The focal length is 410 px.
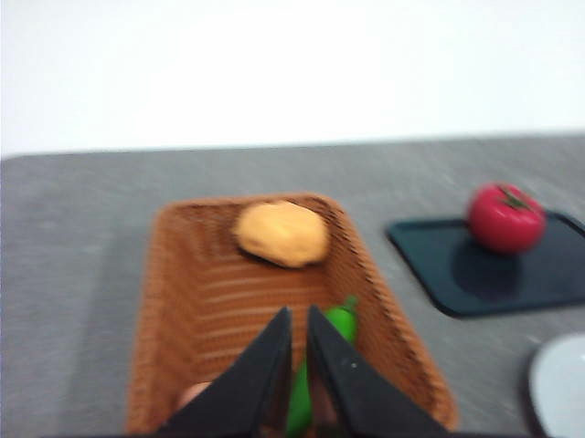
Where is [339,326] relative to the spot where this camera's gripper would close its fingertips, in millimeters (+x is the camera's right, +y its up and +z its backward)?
(31, -55, -205)

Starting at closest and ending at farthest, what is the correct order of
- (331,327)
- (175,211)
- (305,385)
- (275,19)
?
(331,327) → (305,385) → (175,211) → (275,19)

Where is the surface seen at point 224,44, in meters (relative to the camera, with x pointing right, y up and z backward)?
(-0.117, 0.275, -0.651)

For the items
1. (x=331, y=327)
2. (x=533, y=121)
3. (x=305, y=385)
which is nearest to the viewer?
(x=331, y=327)

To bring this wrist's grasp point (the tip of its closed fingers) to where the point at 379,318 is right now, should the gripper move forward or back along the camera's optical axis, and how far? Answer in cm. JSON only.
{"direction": "forward", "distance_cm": 20.4}

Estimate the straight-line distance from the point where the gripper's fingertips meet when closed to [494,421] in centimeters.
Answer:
27.2

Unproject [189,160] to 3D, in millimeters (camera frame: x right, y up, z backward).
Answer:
(-181, 99, -687)

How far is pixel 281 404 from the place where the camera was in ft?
0.33

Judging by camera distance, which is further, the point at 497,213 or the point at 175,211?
the point at 497,213

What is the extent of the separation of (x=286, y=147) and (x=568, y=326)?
0.51 m

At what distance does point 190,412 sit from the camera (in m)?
0.07

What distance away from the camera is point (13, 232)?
0.50 m

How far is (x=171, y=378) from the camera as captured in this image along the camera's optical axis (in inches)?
11.59

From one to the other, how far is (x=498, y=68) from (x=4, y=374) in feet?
2.80

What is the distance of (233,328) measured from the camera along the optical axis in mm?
370

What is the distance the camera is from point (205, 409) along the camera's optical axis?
0.240ft

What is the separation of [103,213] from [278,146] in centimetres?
33.0

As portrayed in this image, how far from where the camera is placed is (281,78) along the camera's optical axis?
698mm

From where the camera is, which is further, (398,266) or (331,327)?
(398,266)

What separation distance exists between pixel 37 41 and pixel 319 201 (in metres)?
0.48

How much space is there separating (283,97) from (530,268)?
46.2 centimetres

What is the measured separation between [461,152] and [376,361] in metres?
0.56

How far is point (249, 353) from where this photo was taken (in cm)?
9.3

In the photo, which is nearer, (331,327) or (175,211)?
(331,327)

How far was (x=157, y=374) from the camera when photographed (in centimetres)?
27.8

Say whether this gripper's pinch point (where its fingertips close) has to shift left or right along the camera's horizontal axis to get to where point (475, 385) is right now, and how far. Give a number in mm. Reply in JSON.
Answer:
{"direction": "right", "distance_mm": 144}

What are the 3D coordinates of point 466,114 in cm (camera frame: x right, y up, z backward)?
(32.7, 20.6, -81.6)
